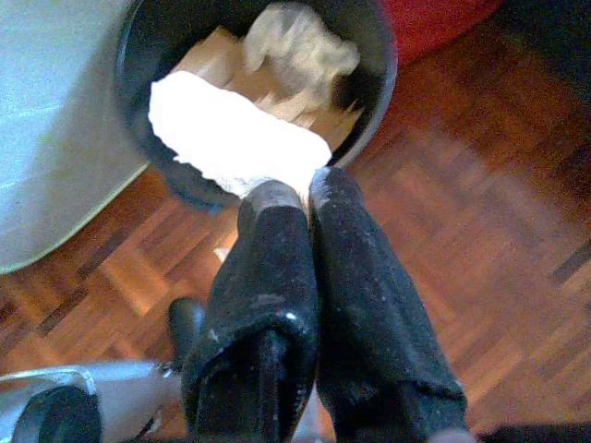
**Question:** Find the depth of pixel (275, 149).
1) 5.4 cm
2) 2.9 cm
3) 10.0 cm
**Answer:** 3)

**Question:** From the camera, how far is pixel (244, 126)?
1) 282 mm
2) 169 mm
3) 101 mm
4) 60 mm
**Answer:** 3)

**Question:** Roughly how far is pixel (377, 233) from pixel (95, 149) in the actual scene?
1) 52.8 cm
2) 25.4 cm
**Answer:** 1)

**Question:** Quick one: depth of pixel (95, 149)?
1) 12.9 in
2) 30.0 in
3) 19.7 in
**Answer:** 3)

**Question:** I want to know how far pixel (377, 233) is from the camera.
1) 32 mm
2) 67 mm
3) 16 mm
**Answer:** 2)

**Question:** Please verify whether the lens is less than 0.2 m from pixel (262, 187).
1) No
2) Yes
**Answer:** 2)

